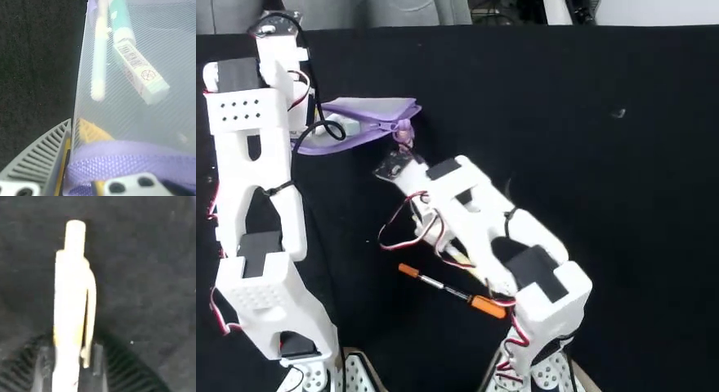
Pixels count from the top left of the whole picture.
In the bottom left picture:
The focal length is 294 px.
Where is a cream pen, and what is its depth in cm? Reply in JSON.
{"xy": [73, 297], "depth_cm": 10.3}
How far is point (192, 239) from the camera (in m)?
0.095
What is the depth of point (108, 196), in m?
0.090
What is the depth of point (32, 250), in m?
0.100
